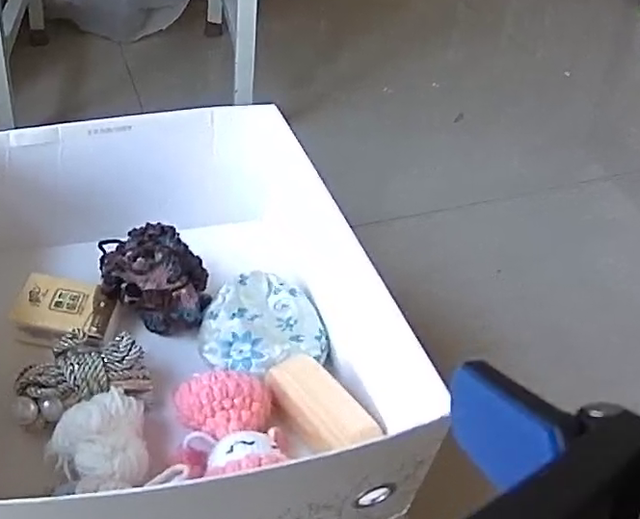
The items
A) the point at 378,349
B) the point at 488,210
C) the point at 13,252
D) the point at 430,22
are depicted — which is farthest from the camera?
the point at 430,22

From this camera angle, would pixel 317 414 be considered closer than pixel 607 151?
Yes

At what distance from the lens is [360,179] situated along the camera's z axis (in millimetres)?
970

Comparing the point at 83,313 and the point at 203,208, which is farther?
the point at 203,208

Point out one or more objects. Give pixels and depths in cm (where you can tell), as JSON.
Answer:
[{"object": "dark frilly scrunchie", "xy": [154, 275], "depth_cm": 48.9}, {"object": "smooth peach block", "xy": [324, 413], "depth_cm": 43.4}, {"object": "pink-and-white knitted toy", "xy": [237, 453], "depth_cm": 39.4}, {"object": "braided rope knot", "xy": [84, 367]}, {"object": "blue floral pouch", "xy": [263, 324], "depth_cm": 49.4}, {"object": "tan printed tile", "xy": [55, 301], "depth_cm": 48.8}]

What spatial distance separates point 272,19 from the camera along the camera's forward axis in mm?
1328

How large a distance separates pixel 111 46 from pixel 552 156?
2.547 ft

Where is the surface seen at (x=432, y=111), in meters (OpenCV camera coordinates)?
(0.184, -0.235, 1.131)

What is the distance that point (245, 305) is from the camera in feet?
1.66

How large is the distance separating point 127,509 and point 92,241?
31.8 cm

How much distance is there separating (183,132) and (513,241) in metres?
0.52

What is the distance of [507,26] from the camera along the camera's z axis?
1.43m

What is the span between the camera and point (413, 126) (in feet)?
3.56

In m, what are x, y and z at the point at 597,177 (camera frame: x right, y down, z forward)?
(0.429, -0.117, 1.043)

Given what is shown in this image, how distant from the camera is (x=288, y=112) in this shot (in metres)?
1.08

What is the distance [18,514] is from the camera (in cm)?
28.5

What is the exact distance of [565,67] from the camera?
51.62 inches

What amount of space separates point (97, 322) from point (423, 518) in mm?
337
